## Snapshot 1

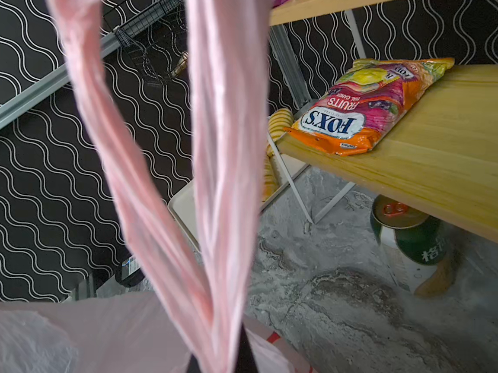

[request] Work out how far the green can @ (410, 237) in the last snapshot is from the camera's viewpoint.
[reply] 0.309 meters
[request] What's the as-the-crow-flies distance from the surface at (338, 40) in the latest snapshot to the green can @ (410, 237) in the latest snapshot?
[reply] 0.510 meters
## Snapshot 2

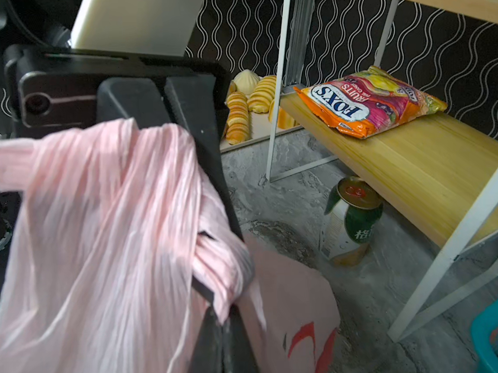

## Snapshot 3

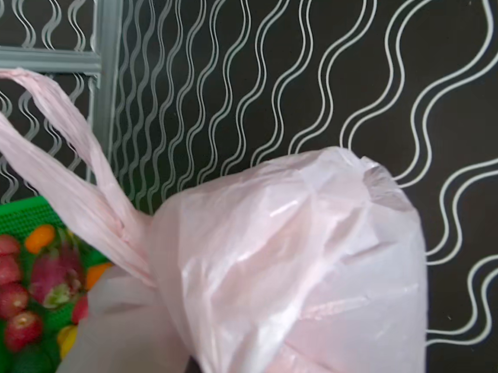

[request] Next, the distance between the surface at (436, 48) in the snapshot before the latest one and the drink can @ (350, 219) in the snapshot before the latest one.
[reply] 0.410 meters
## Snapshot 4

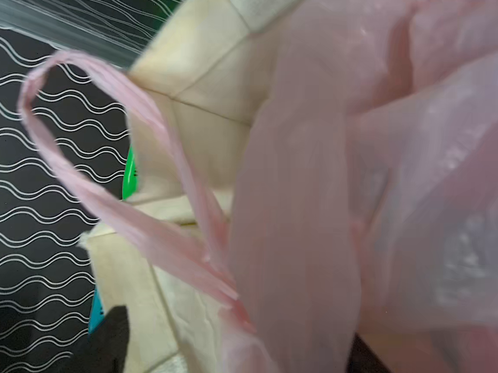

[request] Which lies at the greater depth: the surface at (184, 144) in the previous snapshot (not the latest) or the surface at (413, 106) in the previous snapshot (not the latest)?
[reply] the surface at (184, 144) in the previous snapshot (not the latest)
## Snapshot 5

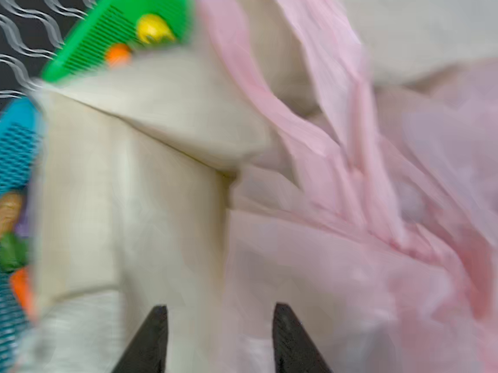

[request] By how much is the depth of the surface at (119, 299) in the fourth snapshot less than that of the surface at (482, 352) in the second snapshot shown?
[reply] 0.139 meters
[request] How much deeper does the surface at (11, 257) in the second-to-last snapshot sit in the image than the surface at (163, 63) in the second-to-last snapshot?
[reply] 0.335 meters
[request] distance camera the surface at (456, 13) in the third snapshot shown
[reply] 0.195 meters
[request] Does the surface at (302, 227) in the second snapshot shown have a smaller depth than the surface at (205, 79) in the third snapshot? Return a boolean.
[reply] false
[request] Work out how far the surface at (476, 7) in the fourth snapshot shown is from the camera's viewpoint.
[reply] 0.079 meters
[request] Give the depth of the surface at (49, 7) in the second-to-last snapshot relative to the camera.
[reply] 0.348 meters
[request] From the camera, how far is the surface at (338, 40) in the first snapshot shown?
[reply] 0.663 meters
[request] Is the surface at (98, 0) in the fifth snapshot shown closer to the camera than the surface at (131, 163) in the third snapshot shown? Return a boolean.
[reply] true
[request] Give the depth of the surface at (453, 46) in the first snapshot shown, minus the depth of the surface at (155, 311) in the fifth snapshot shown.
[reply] 0.409 meters
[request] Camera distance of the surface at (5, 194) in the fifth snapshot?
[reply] 0.465 meters
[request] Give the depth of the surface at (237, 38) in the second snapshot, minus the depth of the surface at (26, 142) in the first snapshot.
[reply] 0.200 meters
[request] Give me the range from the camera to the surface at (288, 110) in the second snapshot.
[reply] 0.435 meters
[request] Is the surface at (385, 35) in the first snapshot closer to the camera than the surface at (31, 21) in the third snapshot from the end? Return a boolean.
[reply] false
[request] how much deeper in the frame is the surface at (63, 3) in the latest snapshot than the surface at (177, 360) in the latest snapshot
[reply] 0.296 meters
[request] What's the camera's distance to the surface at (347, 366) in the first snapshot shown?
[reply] 0.357 meters
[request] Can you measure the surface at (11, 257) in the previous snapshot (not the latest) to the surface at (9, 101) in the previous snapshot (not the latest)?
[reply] 0.251 meters
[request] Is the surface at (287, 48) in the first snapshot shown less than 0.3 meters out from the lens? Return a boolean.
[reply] false
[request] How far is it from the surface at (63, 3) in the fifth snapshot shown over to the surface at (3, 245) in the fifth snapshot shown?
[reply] 0.376 meters
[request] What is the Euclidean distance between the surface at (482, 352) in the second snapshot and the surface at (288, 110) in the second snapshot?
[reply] 0.315 meters
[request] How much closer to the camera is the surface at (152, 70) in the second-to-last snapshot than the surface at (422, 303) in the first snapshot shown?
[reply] 0.222 meters
